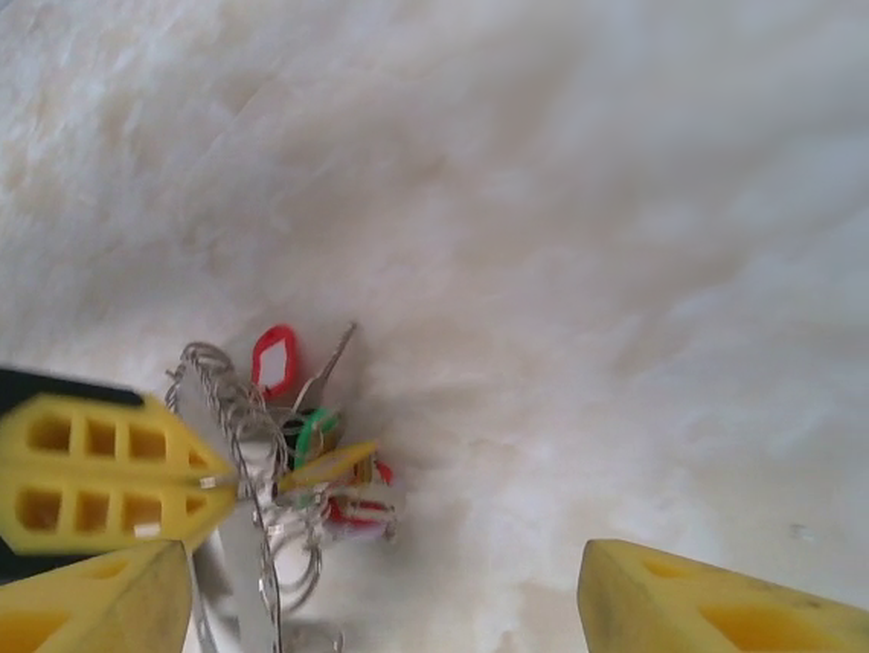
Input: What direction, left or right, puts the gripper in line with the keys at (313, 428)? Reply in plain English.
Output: Compared with the jaws, the keys at (313, 428) are off to the left.
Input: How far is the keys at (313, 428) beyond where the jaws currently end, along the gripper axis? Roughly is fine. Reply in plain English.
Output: The approach depth from the fingertips to the keys at (313, 428) is about 128 millimeters.
